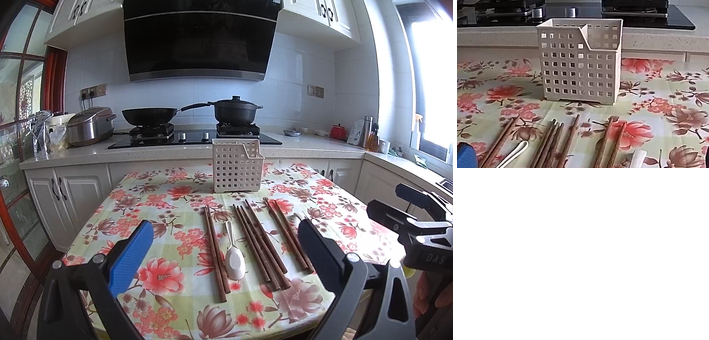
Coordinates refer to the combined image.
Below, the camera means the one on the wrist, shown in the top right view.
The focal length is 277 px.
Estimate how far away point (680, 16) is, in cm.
82.3
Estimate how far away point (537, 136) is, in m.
0.42
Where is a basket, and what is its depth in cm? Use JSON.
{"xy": [579, 65], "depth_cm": 50.1}
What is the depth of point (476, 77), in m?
0.66
